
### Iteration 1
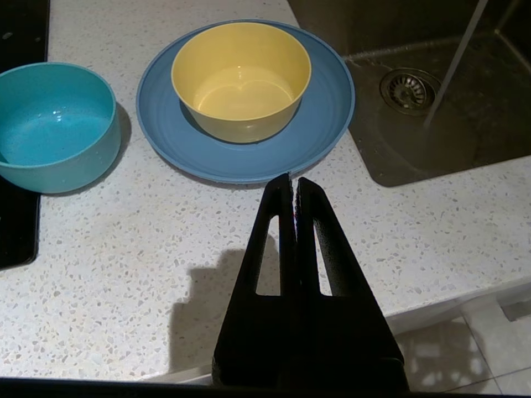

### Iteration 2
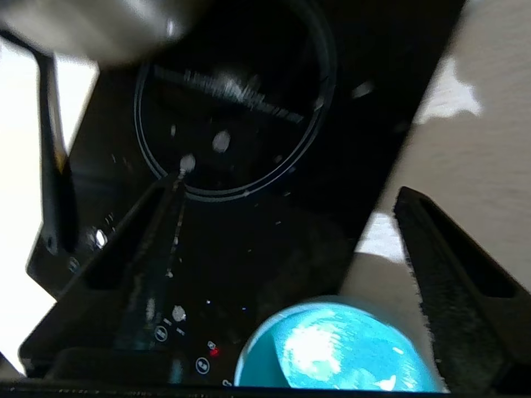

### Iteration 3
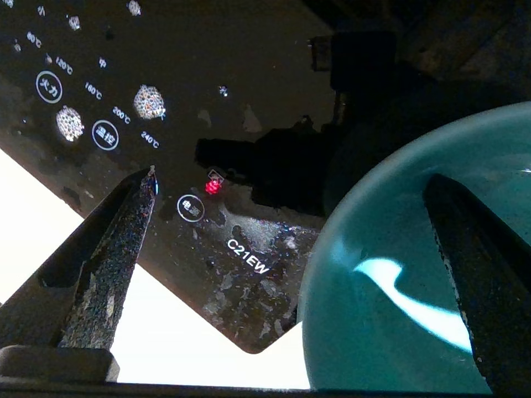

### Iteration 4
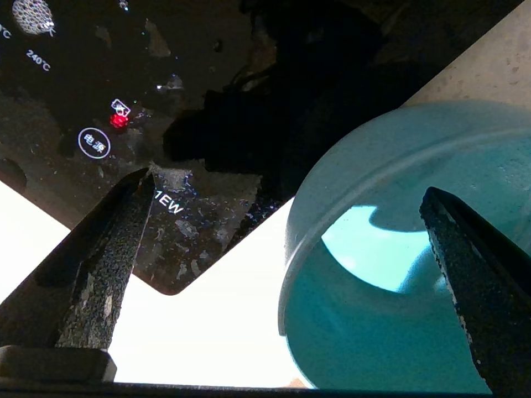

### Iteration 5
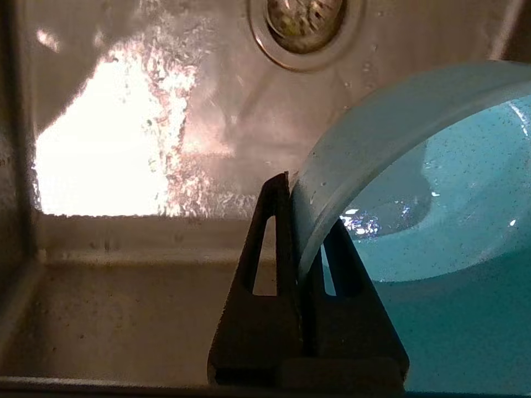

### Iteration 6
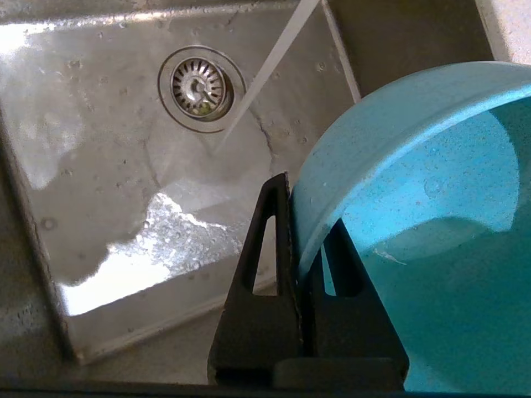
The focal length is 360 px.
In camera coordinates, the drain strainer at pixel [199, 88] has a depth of 473 mm.
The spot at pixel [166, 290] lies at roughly 413 mm from the camera.
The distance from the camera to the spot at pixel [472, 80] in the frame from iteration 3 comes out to 107 mm.
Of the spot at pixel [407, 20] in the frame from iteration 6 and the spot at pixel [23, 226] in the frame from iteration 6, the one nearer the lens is the spot at pixel [23, 226] in the frame from iteration 6.
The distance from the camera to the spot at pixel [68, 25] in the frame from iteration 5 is 281 mm.
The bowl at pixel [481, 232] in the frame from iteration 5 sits 160 mm from the camera.
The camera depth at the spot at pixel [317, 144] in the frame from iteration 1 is 335 mm.
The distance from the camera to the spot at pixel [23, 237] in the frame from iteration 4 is 164 mm.
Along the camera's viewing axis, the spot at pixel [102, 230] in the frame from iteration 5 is 344 mm out.
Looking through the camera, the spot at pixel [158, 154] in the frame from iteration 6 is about 439 mm away.
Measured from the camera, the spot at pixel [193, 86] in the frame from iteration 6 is 470 mm away.
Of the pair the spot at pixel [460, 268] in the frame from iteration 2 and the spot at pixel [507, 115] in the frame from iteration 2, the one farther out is the spot at pixel [507, 115] in the frame from iteration 2.
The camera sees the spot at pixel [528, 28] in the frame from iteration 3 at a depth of 99 mm.
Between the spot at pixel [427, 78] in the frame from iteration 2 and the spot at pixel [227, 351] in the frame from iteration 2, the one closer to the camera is the spot at pixel [427, 78] in the frame from iteration 2.
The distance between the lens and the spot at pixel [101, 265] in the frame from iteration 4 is 82 mm.
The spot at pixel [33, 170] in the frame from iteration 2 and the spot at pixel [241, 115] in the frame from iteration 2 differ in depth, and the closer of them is the spot at pixel [241, 115] in the frame from iteration 2.
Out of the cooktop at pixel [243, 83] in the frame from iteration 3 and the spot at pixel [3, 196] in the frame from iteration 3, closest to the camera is the cooktop at pixel [243, 83] in the frame from iteration 3.
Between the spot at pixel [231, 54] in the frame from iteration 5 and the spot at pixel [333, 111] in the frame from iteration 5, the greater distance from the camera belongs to the spot at pixel [333, 111] in the frame from iteration 5.
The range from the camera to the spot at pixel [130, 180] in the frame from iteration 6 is 421 mm.
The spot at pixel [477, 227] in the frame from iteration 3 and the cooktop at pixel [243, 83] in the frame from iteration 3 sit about 83 mm from each other.
